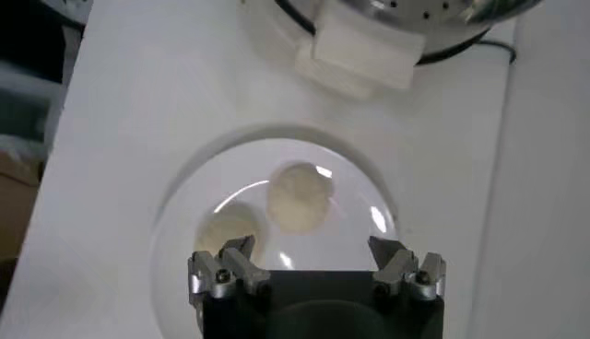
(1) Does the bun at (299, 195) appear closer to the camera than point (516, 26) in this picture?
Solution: Yep
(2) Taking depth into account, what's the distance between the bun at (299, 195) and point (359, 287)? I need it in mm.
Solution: Approx. 250 millimeters
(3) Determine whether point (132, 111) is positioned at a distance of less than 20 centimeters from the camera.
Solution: Nope
